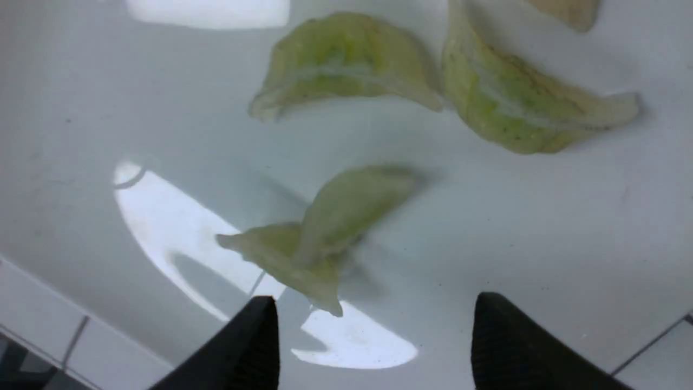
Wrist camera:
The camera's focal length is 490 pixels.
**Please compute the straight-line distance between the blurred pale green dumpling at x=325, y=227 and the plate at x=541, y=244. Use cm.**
7.8 cm

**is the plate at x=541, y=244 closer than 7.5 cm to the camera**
Nope

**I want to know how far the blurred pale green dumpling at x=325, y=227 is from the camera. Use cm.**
18.2 cm

